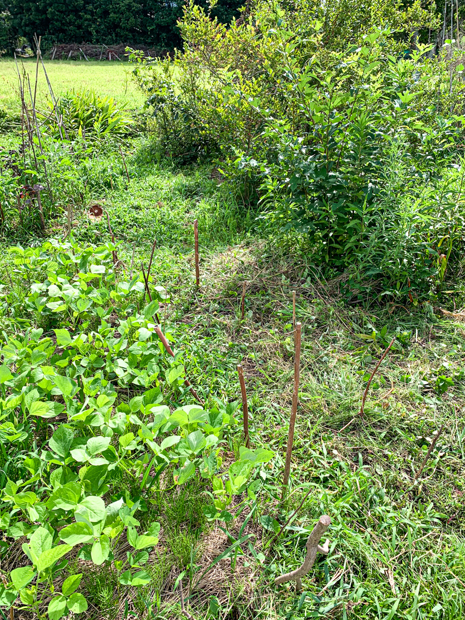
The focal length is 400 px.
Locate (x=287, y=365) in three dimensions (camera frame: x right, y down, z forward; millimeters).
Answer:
(308, 314, 2283)

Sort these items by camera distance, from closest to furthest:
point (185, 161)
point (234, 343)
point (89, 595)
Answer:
point (89, 595) → point (234, 343) → point (185, 161)

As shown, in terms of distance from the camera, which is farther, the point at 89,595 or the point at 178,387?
the point at 178,387

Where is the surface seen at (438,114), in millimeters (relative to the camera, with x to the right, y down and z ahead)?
(1726, -1639, 3449)

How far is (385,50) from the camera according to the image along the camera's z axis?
4063mm

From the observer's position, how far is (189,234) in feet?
11.8

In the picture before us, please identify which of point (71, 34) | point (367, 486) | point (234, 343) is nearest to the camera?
point (367, 486)

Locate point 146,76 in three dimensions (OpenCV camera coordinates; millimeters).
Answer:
(-1166, -3169, 5551)

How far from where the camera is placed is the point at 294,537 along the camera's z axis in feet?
4.83

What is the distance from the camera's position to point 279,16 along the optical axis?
289 centimetres

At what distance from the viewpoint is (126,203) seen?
13.5 feet

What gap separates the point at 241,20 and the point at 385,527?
6.60 m

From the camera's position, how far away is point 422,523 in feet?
4.98

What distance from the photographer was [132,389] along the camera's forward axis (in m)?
2.10

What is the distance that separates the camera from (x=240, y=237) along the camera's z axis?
11.5ft

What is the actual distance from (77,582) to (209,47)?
18.0 ft

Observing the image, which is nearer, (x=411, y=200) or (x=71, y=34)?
(x=411, y=200)

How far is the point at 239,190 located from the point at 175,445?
2.97 m

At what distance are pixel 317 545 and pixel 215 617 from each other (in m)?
0.46

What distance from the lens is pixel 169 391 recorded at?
80.0 inches

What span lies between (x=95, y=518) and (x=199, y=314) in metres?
1.65

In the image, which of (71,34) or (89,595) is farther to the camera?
(71,34)

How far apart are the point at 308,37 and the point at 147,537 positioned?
458 cm
